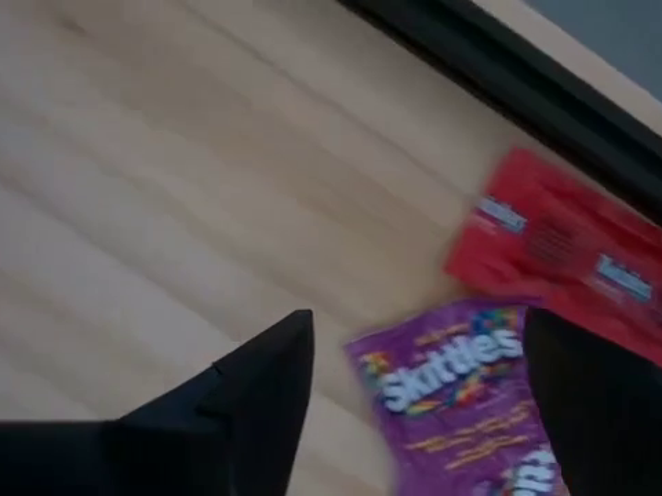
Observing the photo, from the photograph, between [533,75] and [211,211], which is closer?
[533,75]

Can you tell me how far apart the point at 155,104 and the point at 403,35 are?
9.9 cm

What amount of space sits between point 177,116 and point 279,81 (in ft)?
0.137

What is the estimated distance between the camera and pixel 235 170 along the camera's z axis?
18.0 cm

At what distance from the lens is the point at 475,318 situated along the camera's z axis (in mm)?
169

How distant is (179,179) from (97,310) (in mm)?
62

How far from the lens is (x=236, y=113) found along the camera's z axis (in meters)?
0.179

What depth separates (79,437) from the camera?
38 millimetres

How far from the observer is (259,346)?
0.085 metres

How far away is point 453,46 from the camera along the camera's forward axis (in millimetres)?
161

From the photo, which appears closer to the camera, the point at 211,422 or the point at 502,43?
the point at 211,422

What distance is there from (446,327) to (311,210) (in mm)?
69

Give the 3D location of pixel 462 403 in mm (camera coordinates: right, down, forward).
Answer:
(50, 59, 166)

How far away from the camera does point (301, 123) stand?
0.178 metres

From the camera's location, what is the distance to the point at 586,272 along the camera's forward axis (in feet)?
0.554

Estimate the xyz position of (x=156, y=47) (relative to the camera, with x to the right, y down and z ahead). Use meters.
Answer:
(-0.067, -0.078, 0.179)

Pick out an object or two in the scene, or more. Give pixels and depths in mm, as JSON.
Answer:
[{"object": "purple packet", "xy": [465, 400], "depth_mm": 166}]
